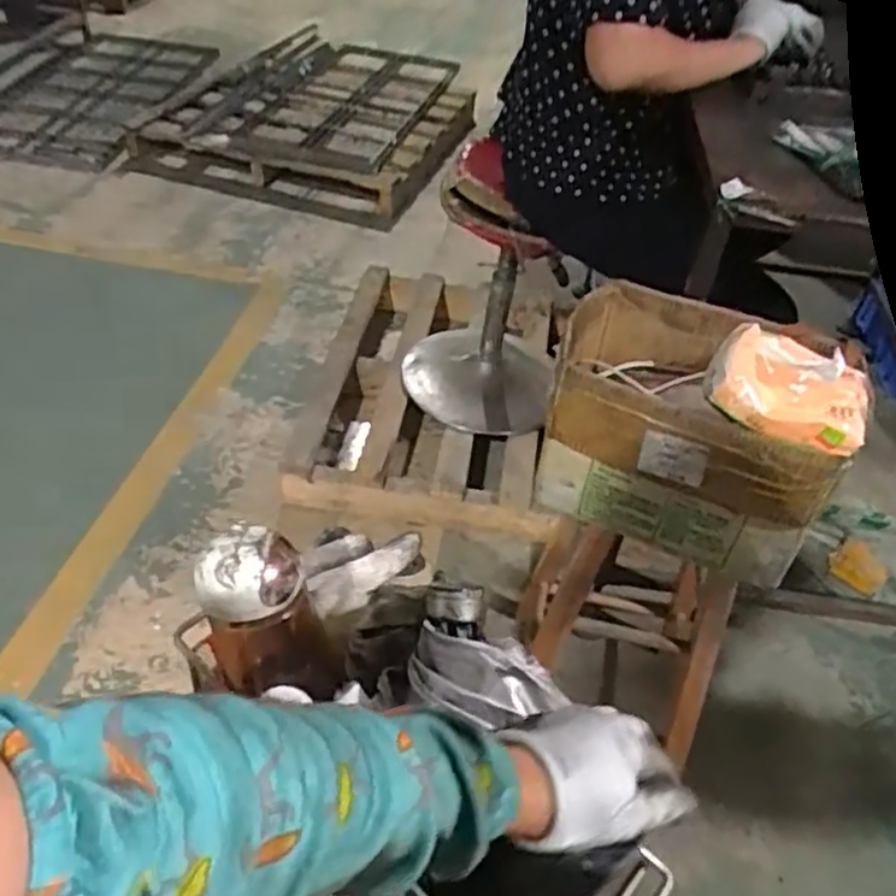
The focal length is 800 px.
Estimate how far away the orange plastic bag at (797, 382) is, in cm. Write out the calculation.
Opposite edges: (709, 364), (869, 411)
Actual span: about 14.9 cm
Apparent span = sqrt((869 - 709)^2 + (411 - 364)^2) = 167 px
Depth = focal length * actual span / apparent span = 800 * 14.9 / 167 = 71.4 cm
